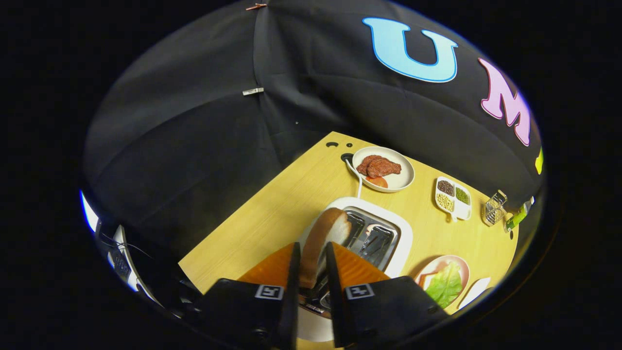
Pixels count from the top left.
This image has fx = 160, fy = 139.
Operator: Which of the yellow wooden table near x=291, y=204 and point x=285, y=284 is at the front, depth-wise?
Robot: point x=285, y=284
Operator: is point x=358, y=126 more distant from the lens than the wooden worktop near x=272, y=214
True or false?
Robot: true
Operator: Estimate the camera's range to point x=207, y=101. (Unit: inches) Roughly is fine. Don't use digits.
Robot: seventeen inches
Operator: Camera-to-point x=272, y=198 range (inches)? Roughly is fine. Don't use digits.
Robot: sixteen inches
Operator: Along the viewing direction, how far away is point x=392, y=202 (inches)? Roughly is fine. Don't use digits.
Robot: fifteen inches
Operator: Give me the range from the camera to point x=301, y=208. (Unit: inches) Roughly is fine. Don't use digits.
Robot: fifteen inches
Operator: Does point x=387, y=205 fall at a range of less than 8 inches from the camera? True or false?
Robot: false
